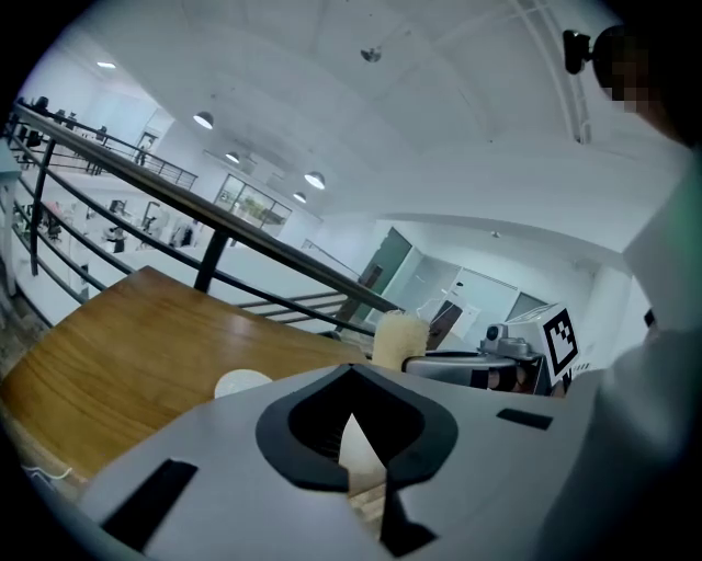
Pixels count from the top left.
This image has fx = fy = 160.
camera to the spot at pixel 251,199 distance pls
18 ft
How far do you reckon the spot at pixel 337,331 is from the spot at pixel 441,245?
10 ft
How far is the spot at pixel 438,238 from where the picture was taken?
12 ft
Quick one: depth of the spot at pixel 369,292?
3 ft
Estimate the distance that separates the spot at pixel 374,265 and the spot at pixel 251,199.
19 ft
